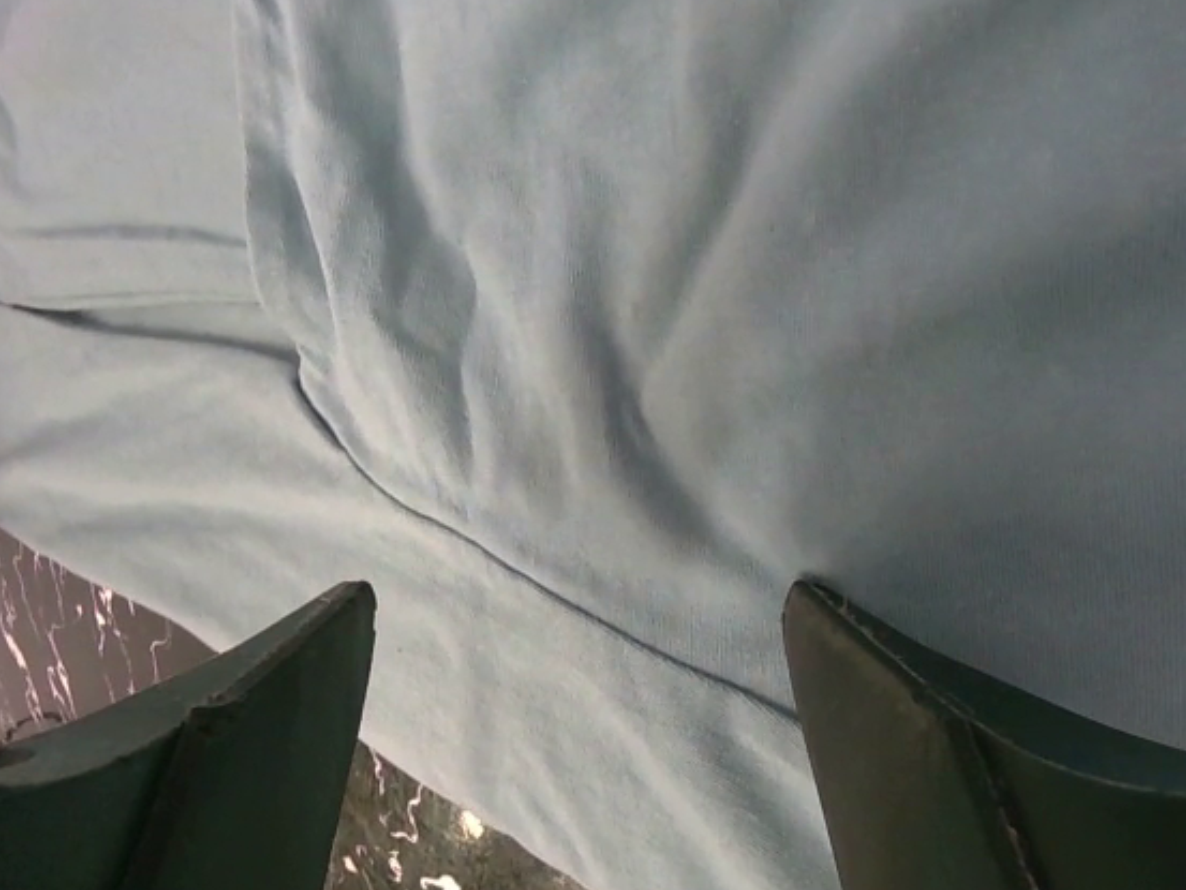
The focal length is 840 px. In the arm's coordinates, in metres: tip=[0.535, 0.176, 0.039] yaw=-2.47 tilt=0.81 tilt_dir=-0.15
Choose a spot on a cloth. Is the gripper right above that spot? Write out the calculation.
Cloth: at (672, 292)
Going straight down, the gripper lands at: (647, 557)
Gap right in the image ≈ 0.005 m
Gap up in the image ≈ 0.051 m
Image right, in the arm's axes = (cos(yaw), sin(yaw)) = (cos(-2.47), sin(-2.47)) = (-0.783, -0.622)
Image up, in the arm's axes = (-sin(yaw), cos(yaw)) = (0.622, -0.783)
Move = gap right × image right + gap up × image up = 0.005 × (-0.783, -0.622) + 0.051 × (0.622, -0.783) = (0.028, -0.043) m
Goal = tip + move = (0.535, 0.176) + (0.028, -0.043) = (0.563, 0.133) m
Length of the move = √(0.028² + (-0.043)²) = 0.051 m
Lined up (within 0.02 m)? 0.051 ≥ 0.02, so no
